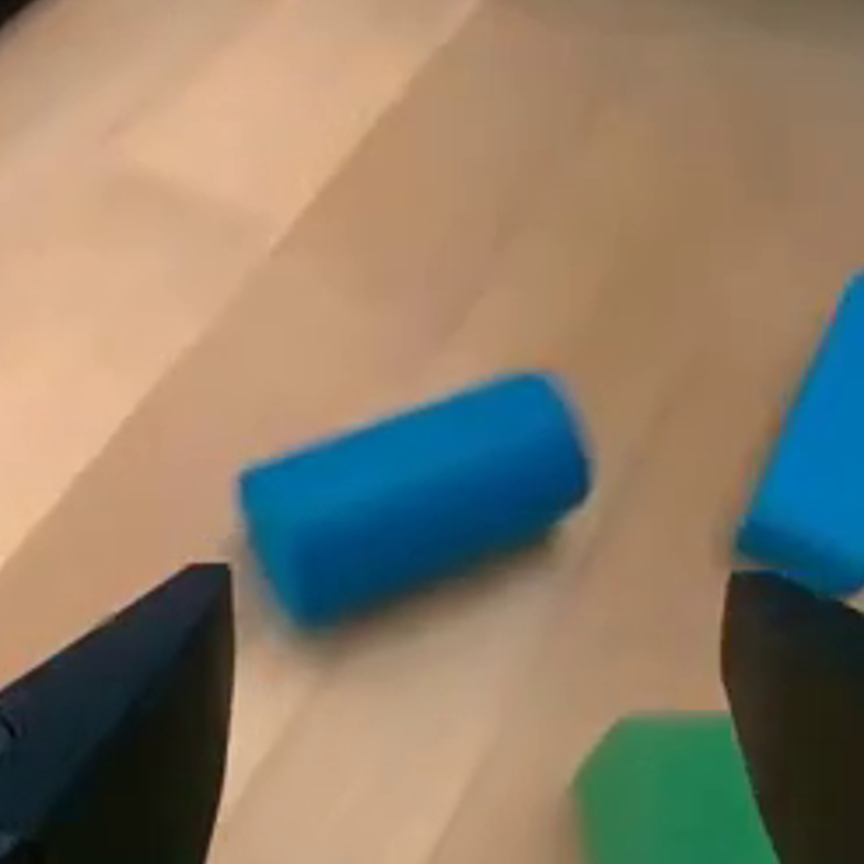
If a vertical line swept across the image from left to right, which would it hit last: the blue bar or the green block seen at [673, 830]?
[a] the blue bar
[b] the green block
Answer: a
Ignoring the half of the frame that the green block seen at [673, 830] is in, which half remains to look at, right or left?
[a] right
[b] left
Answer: b
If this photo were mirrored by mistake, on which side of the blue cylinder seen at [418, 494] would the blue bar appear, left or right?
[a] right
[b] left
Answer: b
